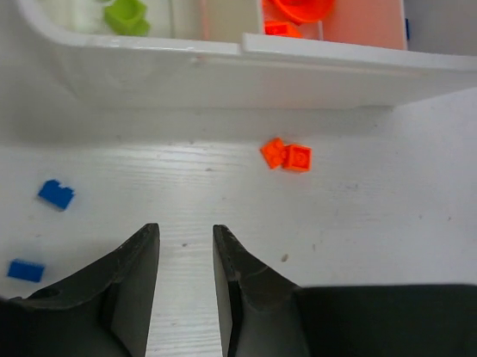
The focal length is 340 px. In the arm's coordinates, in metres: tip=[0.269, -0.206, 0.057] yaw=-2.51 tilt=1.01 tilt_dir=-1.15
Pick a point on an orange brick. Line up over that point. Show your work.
Orange brick: at (298, 160)
Spot straight below the gripper: (164, 230)
Gap right in the picture ~ 0.087 m
Gap up in the picture ~ 0.045 m
Picture right, in the arm's axes = (cos(yaw), sin(yaw)) = (cos(-2.51), sin(-2.51)) = (-0.807, -0.590)
Picture up, in the arm's axes = (-sin(yaw), cos(yaw)) = (0.590, -0.807)
Move = gap right * picture right + gap up * picture up = 0.087 * (-0.807, -0.590) + 0.045 * (0.590, -0.807) = (-0.044, -0.088) m
Goal = tip + move = (0.269, -0.206) + (-0.044, -0.088) = (0.225, -0.294) m
Length of the move = sqrt((-0.044)**2 + (-0.088)**2) = 0.098 m
Lined up before the move (within 0.02 m)? 0.098 >= 0.02, so no
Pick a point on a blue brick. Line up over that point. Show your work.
Blue brick: at (57, 194)
Spot straight below the gripper: (164, 230)
Gap right in the picture ~ -0.059 m
Gap up in the picture ~ 0.020 m
Picture right, in the arm's axes = (cos(yaw), sin(yaw)) = (cos(-2.51), sin(-2.51)) = (-0.807, -0.590)
Picture up, in the arm's axes = (-sin(yaw), cos(yaw)) = (0.590, -0.807)
Move = gap right * picture right + gap up * picture up = -0.059 * (-0.807, -0.590) + 0.020 * (0.590, -0.807) = (0.059, 0.019) m
Goal = tip + move = (0.269, -0.206) + (0.059, 0.019) = (0.328, -0.187) m
Length of the move = sqrt(0.059**2 + 0.019**2) = 0.062 m
Lined up before the move (within 0.02 m)? 0.062 >= 0.02, so no
